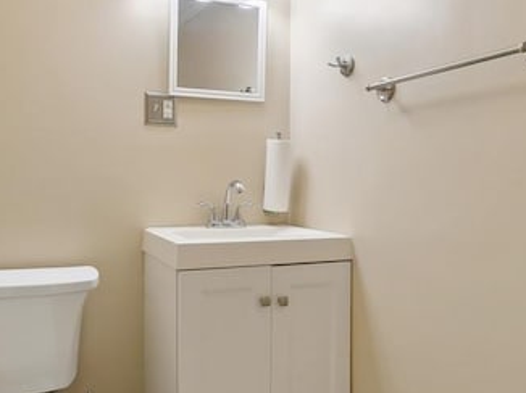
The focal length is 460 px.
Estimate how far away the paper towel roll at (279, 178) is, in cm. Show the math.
Opposite edges: (278, 134), (274, 213)
True size ≈ 32.9 cm
Size in the image = √((278 - 274)² + (213 - 134)²) = 79 px
Depth = focal length × true size / size in the image = 460 × 32.9 / 79 = 191.6 cm
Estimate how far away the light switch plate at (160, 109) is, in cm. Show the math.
Opposite edges: (160, 93), (160, 125)
True size ≈ 12.9 cm
Size in the image = 125 - 93 = 32 px
Depth = focal length × true size / size in the image = 460 × 12.9 / 32 = 185.4 cm
